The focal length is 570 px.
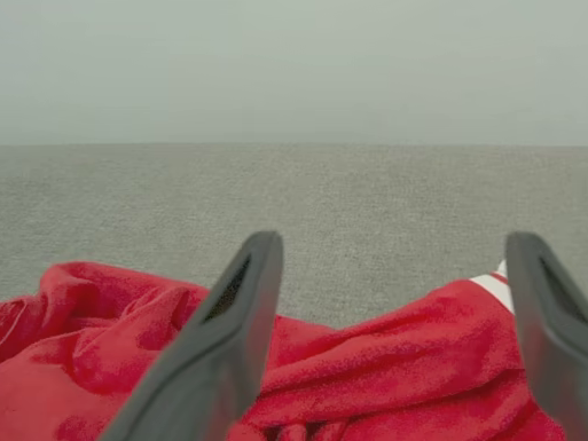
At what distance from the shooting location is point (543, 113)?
604 mm

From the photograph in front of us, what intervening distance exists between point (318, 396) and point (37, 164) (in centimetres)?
41.2

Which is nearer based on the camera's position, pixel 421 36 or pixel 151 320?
pixel 151 320

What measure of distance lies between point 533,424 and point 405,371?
59mm

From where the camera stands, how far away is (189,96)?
2.340 feet

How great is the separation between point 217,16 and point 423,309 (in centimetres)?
51.5

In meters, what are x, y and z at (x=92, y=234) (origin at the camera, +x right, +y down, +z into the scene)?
(-0.136, 0.009, 0.411)

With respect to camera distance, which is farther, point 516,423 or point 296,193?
point 296,193

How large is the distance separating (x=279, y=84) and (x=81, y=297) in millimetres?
426

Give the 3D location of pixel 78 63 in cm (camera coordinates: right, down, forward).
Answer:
(-26.0, -19.3, 73.0)

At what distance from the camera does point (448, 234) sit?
13.75 inches

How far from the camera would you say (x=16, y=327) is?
0.917 feet

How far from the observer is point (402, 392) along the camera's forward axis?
8.75 inches

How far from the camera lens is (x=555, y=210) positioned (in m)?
0.357

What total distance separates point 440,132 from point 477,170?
0.238 metres

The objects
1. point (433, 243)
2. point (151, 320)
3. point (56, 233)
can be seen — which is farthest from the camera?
point (56, 233)

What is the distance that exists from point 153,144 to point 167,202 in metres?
0.142

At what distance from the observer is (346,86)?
2.132 feet

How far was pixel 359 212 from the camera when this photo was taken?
385mm

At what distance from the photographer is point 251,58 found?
66.4 centimetres

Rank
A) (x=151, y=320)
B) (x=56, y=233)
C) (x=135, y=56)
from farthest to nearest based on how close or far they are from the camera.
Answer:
(x=135, y=56)
(x=56, y=233)
(x=151, y=320)

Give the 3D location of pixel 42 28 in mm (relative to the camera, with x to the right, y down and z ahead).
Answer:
(-296, -231, 717)

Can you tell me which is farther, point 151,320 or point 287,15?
point 287,15
